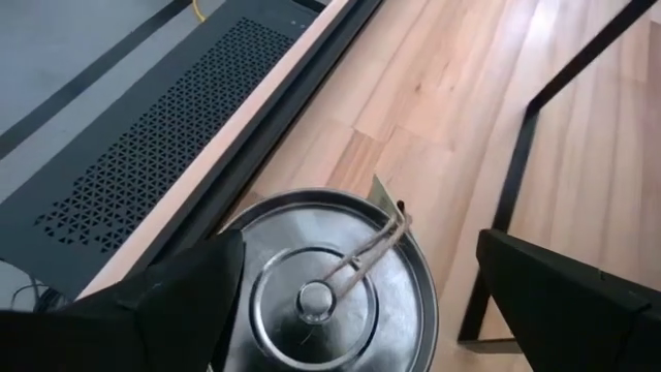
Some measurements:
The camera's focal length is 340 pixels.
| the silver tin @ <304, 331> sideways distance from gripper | Left 0.019 m |
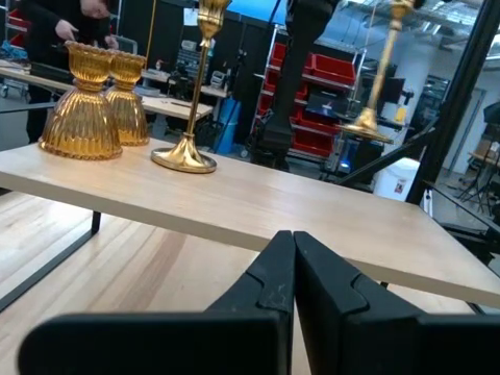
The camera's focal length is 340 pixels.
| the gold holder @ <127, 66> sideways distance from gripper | Left 0.151 m |
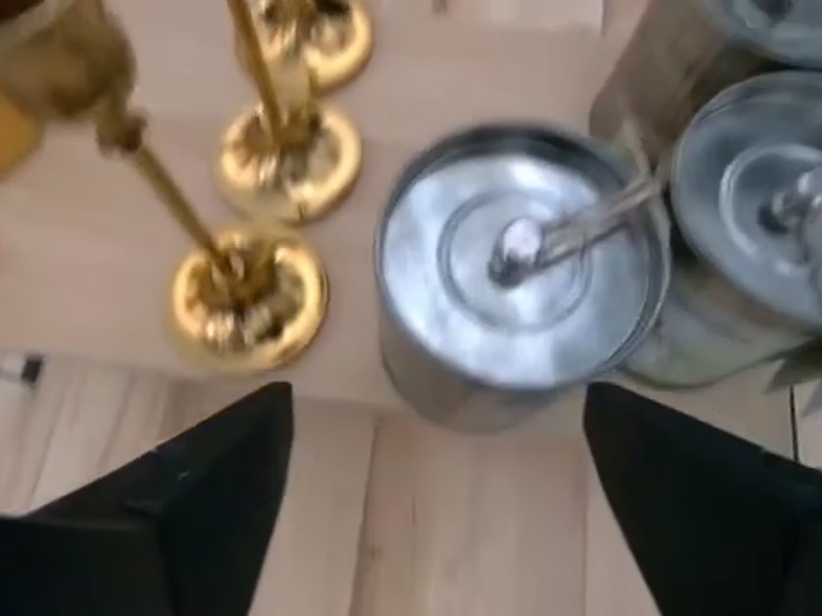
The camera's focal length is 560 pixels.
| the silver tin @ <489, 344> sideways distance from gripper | Right 0.014 m |
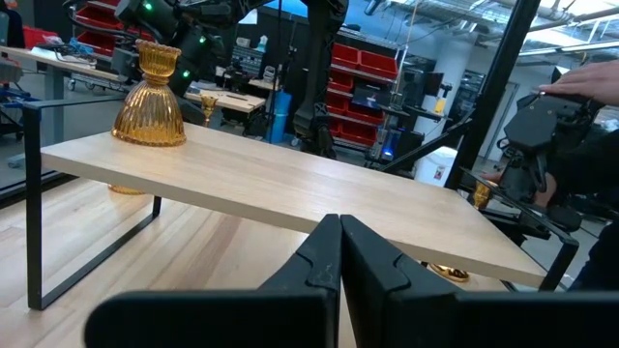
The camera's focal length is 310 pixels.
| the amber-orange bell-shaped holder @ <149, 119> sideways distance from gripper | Left 0.162 m |
